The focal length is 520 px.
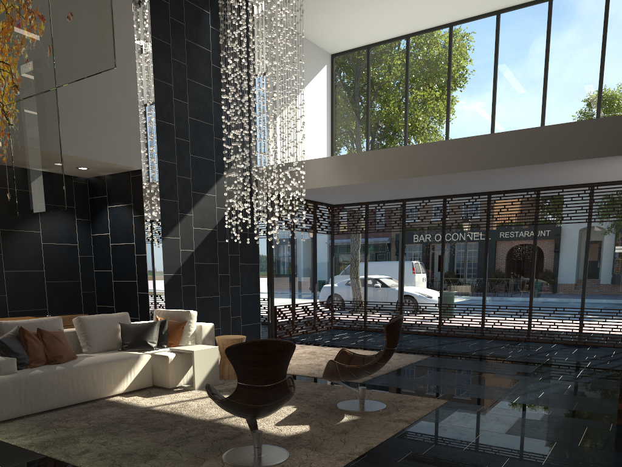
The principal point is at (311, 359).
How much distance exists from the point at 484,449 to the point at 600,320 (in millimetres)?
6590

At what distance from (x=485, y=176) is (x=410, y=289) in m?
3.21

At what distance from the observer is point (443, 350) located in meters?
8.91

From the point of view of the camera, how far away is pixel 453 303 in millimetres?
10625

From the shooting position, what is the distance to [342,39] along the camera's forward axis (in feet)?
34.6

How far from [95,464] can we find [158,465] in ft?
1.50

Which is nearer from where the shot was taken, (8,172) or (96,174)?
(8,172)

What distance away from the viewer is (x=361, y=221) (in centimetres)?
1148

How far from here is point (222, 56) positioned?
863 cm

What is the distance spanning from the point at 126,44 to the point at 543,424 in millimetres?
7113

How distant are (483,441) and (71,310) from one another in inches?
262

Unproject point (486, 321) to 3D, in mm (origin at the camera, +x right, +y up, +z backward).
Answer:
(3425, 744, -10237)

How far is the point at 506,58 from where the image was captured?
946 centimetres

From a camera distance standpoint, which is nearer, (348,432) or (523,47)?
(348,432)

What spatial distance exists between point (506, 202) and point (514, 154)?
2.36 metres

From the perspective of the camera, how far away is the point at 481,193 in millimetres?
10003

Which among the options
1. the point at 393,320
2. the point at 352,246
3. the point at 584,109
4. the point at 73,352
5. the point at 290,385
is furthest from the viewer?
the point at 352,246

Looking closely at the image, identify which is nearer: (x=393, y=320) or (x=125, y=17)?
(x=393, y=320)

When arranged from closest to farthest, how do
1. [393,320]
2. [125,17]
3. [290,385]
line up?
[290,385], [393,320], [125,17]

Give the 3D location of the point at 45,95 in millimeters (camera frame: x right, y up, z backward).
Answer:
(-1300, 1294, -2568)

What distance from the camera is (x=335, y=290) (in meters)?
12.1

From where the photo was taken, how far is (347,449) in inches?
157

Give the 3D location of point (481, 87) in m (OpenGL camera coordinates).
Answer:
(3.17, 5.05, -9.76)
